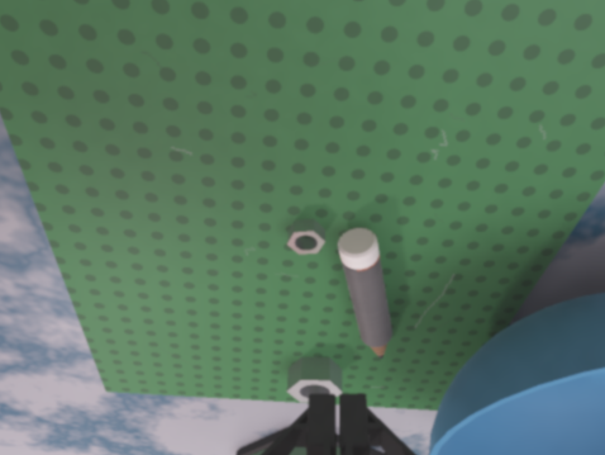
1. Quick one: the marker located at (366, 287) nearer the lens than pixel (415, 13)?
no
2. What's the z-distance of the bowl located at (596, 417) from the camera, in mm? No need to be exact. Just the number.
292
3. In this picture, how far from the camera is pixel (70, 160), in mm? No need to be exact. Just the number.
187
